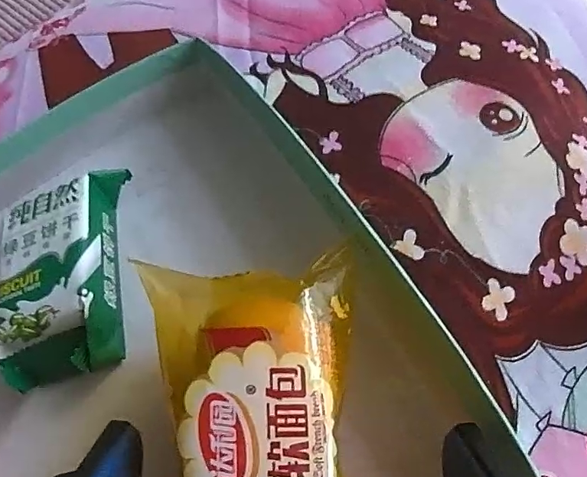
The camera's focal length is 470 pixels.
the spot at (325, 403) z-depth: 10 cm
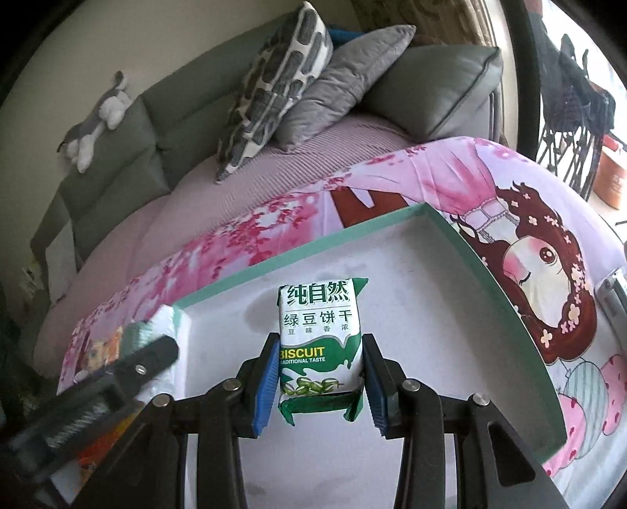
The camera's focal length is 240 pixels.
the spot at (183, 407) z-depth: 6 cm
